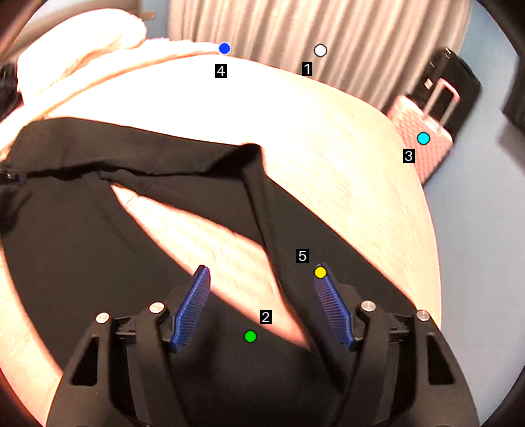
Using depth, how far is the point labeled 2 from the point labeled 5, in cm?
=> approximately 8.6 cm
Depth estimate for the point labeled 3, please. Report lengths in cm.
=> approximately 80.0 cm
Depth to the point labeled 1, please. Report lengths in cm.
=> approximately 96.8 cm
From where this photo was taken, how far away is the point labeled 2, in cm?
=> approximately 14.3 cm
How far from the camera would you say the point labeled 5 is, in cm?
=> approximately 10.7 cm
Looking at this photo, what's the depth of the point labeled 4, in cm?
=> approximately 117.8 cm
